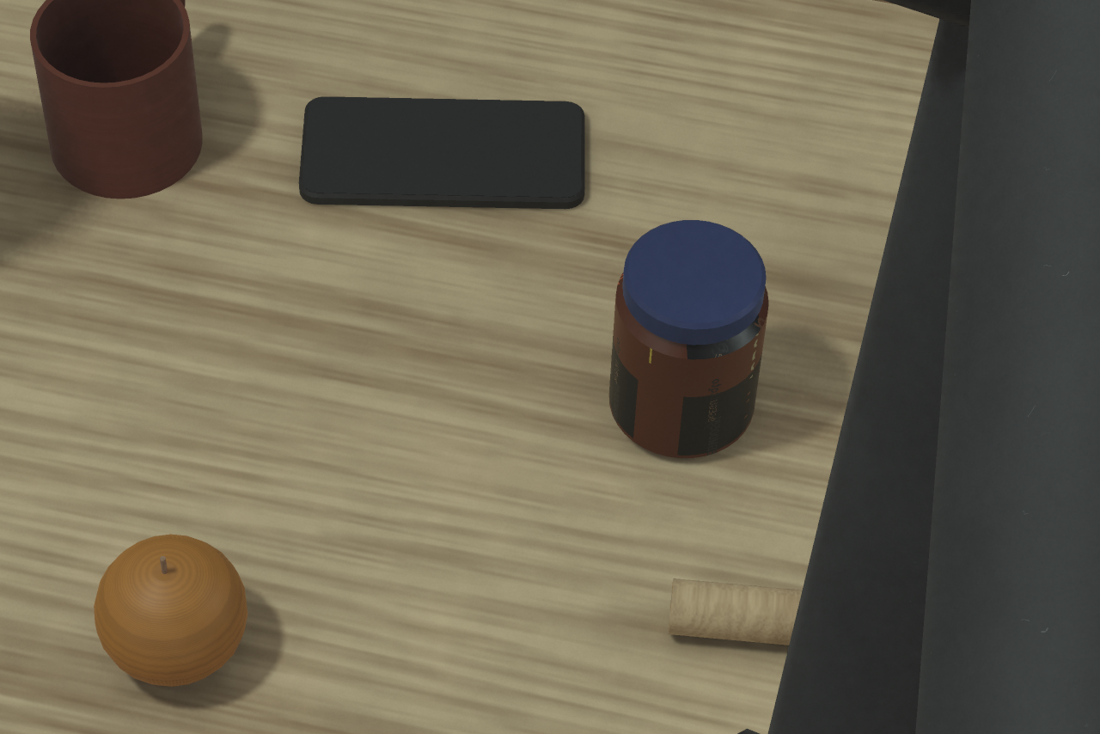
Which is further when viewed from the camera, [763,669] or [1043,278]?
[763,669]

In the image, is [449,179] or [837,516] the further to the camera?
[449,179]

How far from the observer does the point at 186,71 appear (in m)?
1.317

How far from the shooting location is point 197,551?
1.155m

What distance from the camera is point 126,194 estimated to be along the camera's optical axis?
134.9 centimetres

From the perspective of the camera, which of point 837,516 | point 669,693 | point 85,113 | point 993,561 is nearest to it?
point 993,561

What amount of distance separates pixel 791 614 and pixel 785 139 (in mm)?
306

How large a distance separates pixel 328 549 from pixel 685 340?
190 millimetres

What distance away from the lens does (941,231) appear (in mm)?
715

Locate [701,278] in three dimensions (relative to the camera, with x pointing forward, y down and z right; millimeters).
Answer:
(1198, -40, 68)

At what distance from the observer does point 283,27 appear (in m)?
1.428

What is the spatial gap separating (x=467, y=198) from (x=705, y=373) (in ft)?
0.662

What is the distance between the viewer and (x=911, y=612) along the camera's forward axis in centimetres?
79.8

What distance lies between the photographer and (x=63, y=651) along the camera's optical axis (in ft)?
3.900

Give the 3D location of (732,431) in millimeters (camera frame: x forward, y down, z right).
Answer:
(1251, 30, 85)

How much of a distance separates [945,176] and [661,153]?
67.6 centimetres

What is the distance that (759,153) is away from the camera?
1381 mm
